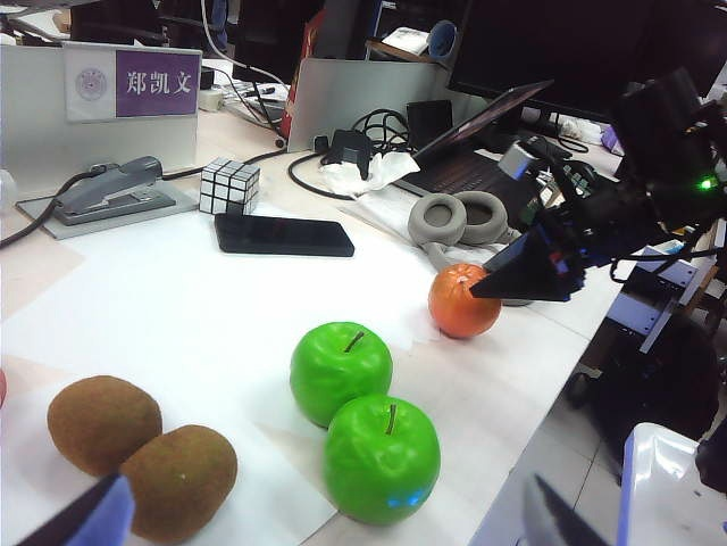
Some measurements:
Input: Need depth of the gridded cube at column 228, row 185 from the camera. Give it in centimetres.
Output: That's 64.6 cm.
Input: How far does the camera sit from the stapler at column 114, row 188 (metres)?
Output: Roughly 0.586 m from the viewpoint.
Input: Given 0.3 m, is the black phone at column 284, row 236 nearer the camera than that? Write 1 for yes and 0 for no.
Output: 0
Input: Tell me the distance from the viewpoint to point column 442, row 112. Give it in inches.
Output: 47.9 in from the camera.
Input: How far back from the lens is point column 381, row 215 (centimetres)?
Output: 76.1 cm from the camera.
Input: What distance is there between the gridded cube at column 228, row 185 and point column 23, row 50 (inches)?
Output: About 9.6 in, straight-line.
